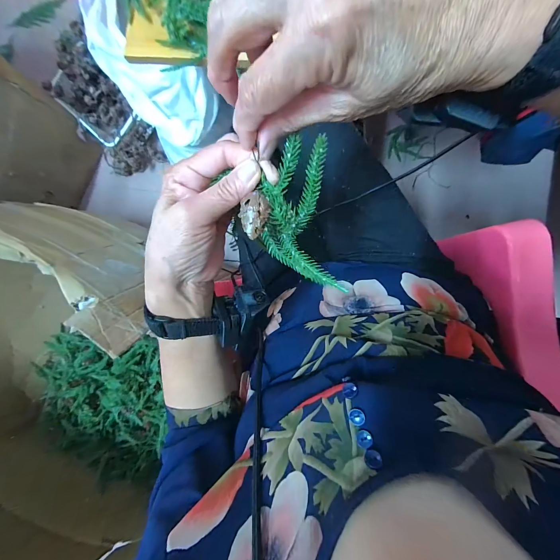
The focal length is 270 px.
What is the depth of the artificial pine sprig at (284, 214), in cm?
18.9
